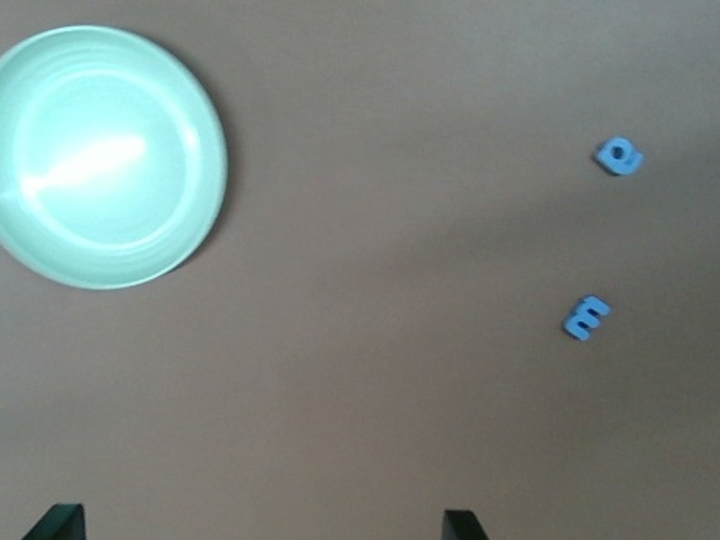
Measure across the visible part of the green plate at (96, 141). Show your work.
Real size ≈ 19.9 cm
Edges: (94, 27), (94, 287)
Size in the image = 287 − 27 = 260 px
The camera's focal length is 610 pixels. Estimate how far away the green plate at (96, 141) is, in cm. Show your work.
Distance from the camera = focal length × real size / size in the image = 610 × 19.9 / 260 = 46.7 cm
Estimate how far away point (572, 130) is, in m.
0.495
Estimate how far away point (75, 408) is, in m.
0.550
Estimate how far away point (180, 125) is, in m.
0.477
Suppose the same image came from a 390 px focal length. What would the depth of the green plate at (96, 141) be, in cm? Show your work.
Distance from the camera = focal length × real size / size in the image = 390 × 19.9 / 260 = 29.8 cm
